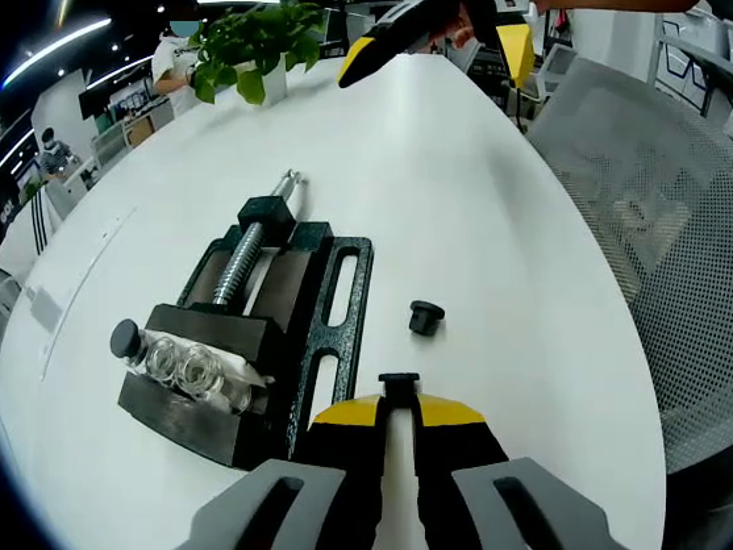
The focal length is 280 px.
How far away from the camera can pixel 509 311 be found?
0.148m

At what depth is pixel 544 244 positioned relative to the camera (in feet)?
0.592

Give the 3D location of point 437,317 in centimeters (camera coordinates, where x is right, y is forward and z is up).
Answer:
(3.7, 14.2, -2.2)

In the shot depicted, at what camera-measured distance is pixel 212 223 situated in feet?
0.803

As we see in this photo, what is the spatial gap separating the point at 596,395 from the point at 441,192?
0.200 m

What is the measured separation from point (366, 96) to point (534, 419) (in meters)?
0.609

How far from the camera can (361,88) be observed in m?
0.570

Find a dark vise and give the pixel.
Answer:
(275, 316)

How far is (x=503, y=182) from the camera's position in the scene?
0.785ft

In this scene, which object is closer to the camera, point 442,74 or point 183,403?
point 183,403

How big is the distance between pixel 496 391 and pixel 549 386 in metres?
0.031

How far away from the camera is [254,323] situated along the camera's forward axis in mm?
110

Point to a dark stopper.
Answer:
[126,341]

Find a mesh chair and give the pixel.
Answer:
(679, 234)

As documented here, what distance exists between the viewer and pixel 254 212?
0.163 metres

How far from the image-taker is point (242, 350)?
0.101 meters

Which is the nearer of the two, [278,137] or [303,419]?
[303,419]

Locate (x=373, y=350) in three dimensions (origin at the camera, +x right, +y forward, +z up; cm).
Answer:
(0.3, 14.3, -4.0)

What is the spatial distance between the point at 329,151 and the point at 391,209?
0.149 meters

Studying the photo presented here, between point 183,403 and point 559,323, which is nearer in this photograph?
point 183,403
